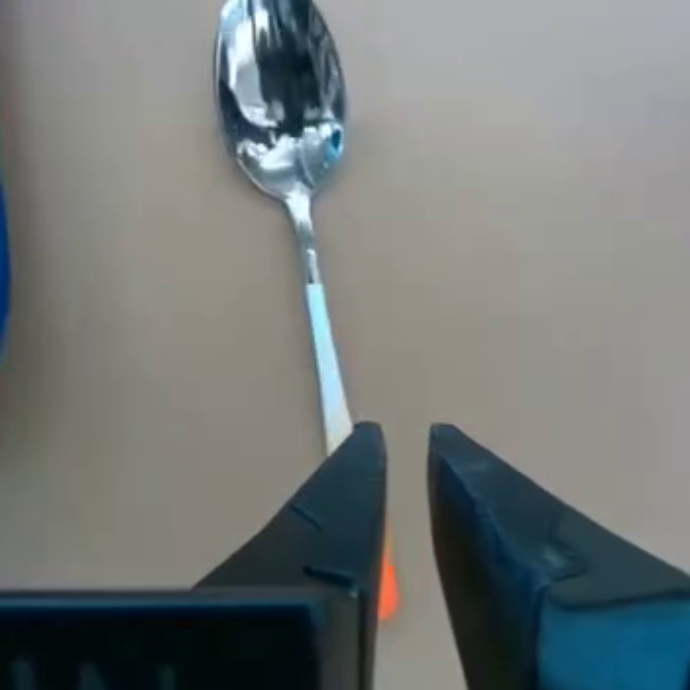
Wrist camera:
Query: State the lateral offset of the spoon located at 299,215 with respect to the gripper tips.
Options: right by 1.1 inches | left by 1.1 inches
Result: left by 1.1 inches
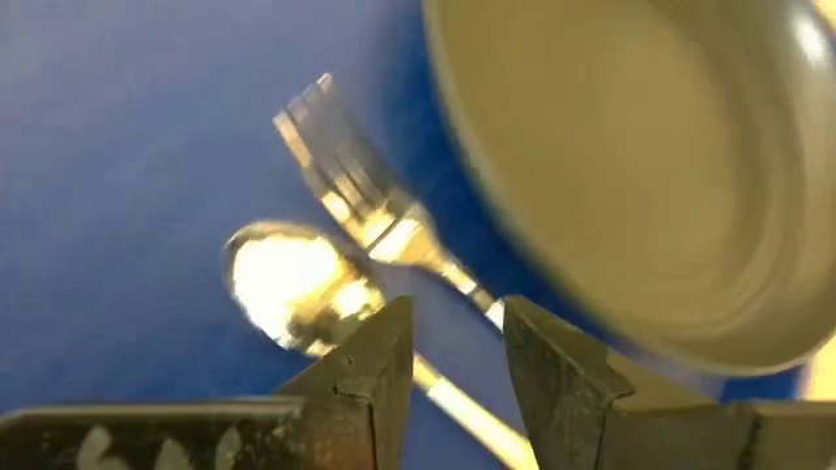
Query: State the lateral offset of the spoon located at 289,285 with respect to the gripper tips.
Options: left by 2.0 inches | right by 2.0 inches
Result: left by 2.0 inches
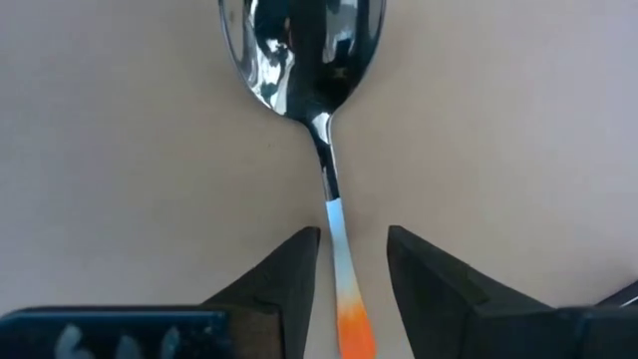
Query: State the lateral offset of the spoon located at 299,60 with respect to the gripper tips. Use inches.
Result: Left by 0.6 inches
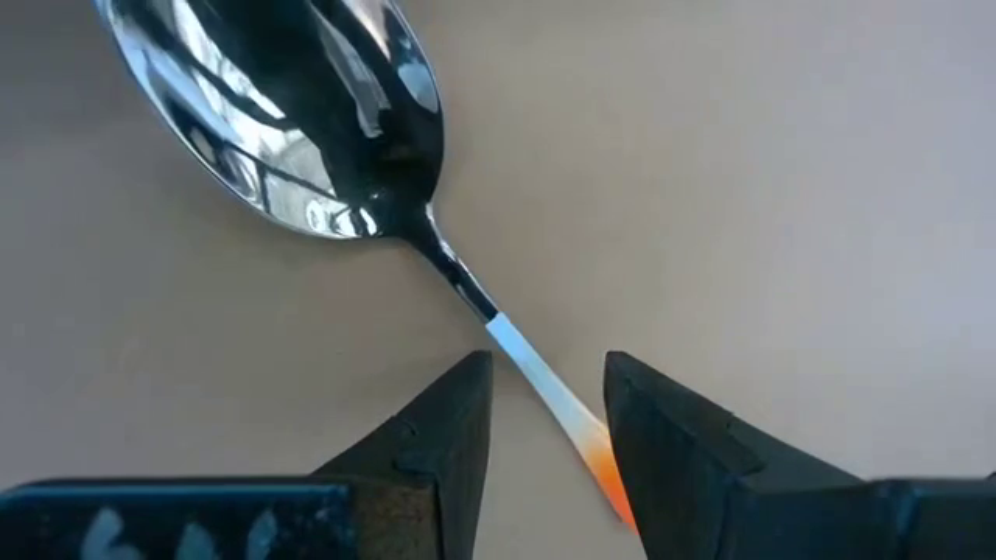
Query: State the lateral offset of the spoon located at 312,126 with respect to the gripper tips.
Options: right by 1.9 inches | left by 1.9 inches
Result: left by 1.9 inches
